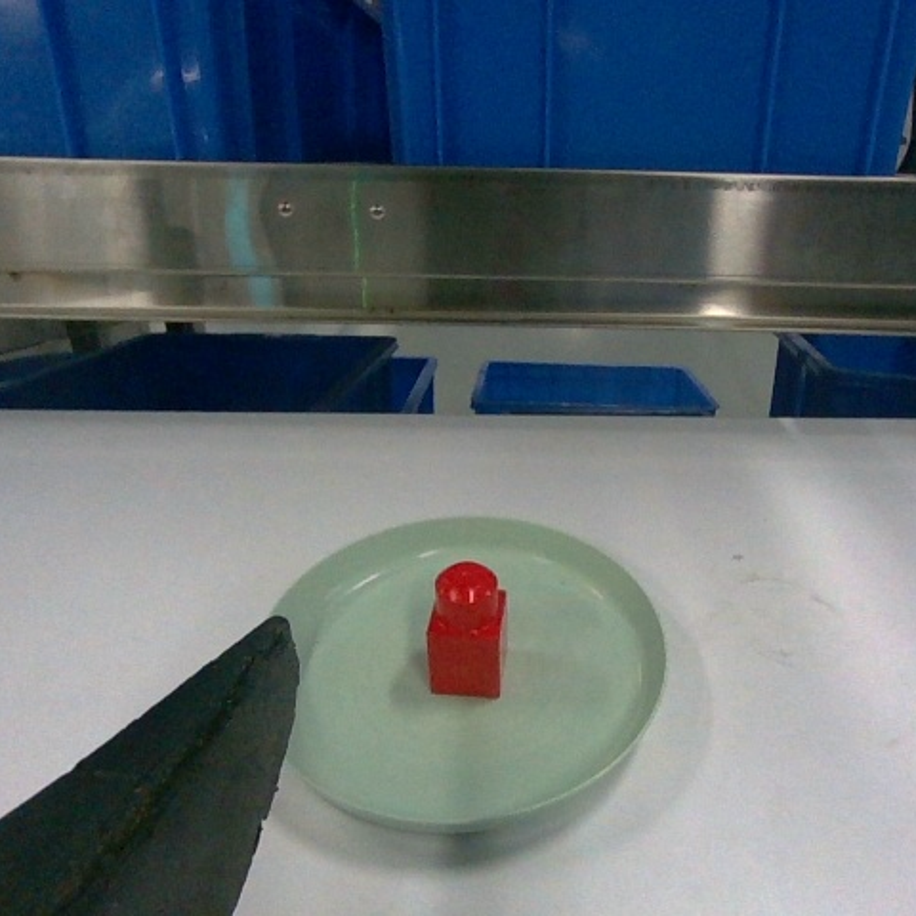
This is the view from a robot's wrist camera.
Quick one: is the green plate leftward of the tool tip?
Yes
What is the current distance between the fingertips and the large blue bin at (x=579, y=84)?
Approximately 17.0 inches
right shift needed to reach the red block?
No
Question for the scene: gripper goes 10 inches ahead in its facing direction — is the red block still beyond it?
No
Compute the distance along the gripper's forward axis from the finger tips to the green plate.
Approximately 5.2 inches
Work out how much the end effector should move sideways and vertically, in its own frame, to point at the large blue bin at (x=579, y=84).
Right 0.3 inches and up 1.8 inches
